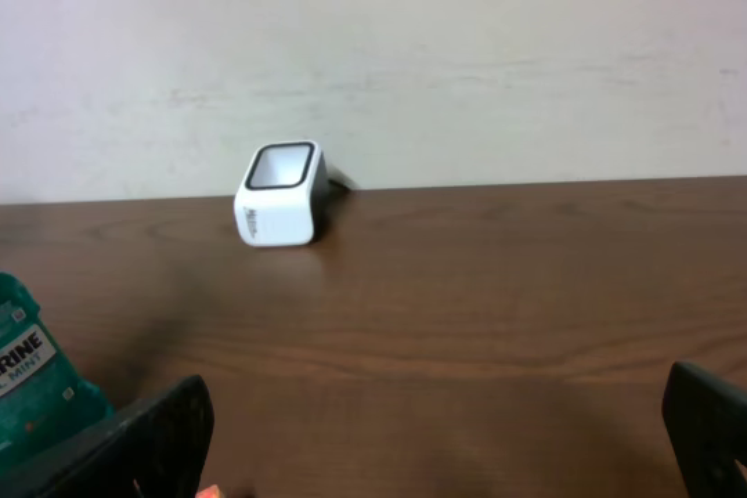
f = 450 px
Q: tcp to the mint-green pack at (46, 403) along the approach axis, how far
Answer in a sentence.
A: Depth-wise, along the approach, the mint-green pack at (46, 403) lies in front of the fingers by 0.126 m.
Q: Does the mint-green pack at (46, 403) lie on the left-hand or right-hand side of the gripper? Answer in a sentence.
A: To line up with the mint-green pack at (46, 403), the gripper must shift left.
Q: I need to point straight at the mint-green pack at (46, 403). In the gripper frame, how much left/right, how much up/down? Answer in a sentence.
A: The gripper should go 0.225 m to the left and 0.121 m down.
